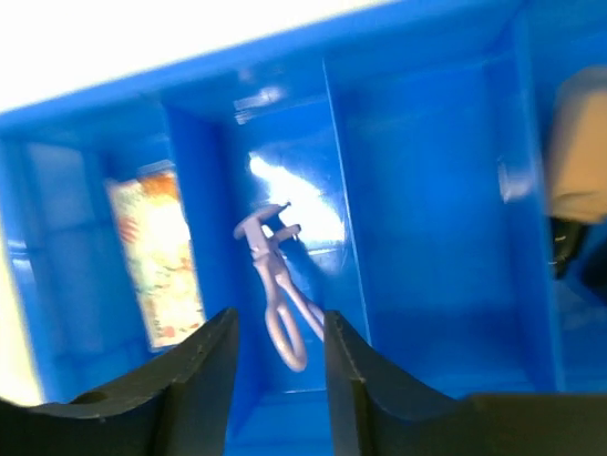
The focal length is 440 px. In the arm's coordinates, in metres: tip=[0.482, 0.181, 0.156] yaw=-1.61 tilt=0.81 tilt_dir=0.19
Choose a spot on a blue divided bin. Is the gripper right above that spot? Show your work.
Blue divided bin: pixel (393, 119)
Spot straight below the gripper: (334, 277)
Offset right in the picture ≈ 0.034 m
Offset up in the picture ≈ 0.091 m
Picture right, in the arm's axes = (cos(yaw), sin(yaw)) = (cos(-1.61), sin(-1.61)) = (-0.039, -0.999)
Picture up, in the arm's axes = (-sin(yaw), cos(yaw)) = (0.999, -0.039)
Move = offset right · picture right + offset up · picture up = 0.034 · (-0.039, -0.999) + 0.091 · (0.999, -0.039) = (0.090, -0.038) m
Target = tip + move = (0.482, 0.181) + (0.090, -0.038) = (0.572, 0.143) m
Distance to move = √(0.090² + (-0.038)²) = 0.098 m
Lined up (within 0.02 m)? 0.098 ≥ 0.02, so no
